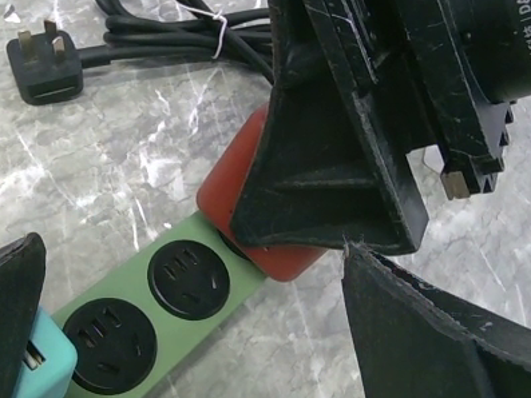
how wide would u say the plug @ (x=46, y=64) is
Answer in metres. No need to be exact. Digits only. 0.03
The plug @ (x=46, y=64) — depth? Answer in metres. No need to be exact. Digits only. 0.27
